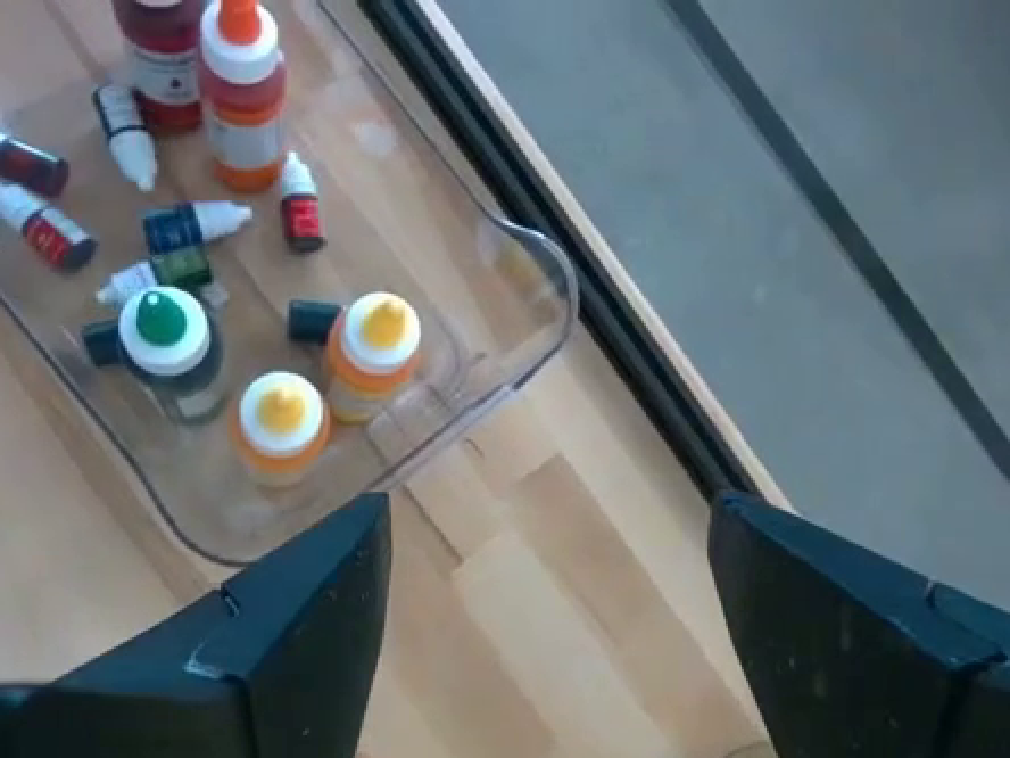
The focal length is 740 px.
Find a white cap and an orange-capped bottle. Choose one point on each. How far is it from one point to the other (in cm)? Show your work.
White cap: pixel (280, 406), depth: about 24.1 cm
Orange-capped bottle: pixel (239, 67), depth: about 27.4 cm
Difference across the image: about 12.9 cm
Depth difference = 27.4 - 24.1 = 3.3 cm
Total distance = sqrt(difference across the image^2 + depth difference^2) = sqrt(12.9^2 + 3.3^2) = 13.3 cm
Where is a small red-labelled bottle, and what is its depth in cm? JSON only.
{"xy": [62, 242], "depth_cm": 32.5}
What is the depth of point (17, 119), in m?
0.334
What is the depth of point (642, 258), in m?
1.444
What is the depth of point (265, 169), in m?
0.344
